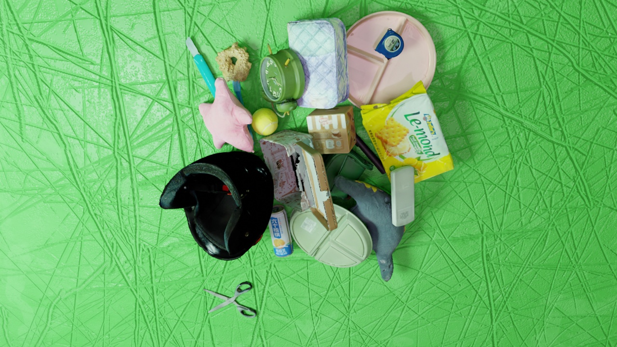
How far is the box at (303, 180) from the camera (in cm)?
100.7
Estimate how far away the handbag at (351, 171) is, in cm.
110.7
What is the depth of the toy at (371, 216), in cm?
112.4
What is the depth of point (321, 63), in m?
0.952
